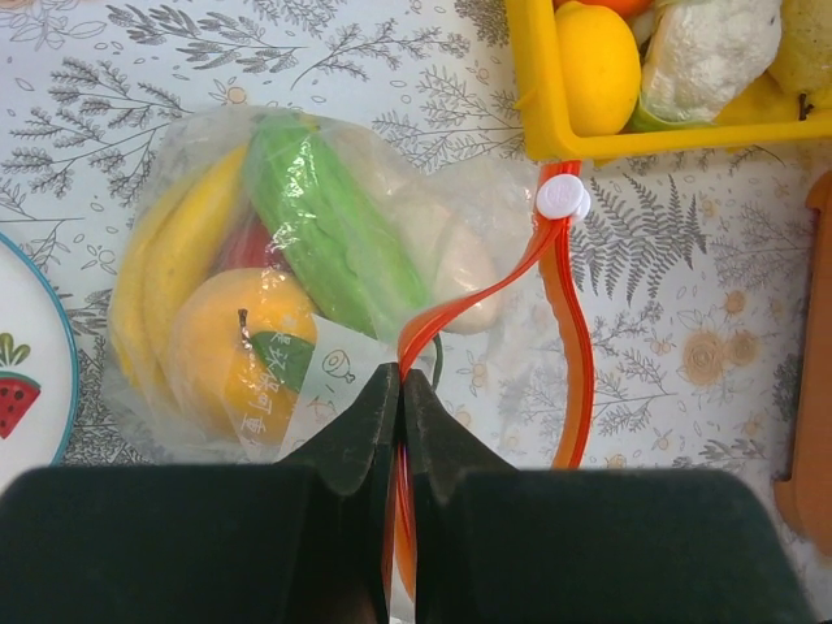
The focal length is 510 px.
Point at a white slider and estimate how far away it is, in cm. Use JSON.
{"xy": [564, 198], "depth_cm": 16.4}
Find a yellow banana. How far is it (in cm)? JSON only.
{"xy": [186, 246], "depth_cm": 23.3}
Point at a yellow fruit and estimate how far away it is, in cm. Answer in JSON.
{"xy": [596, 42], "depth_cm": 31.1}
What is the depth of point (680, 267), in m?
0.40
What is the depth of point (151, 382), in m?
0.23
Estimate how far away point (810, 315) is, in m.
0.42
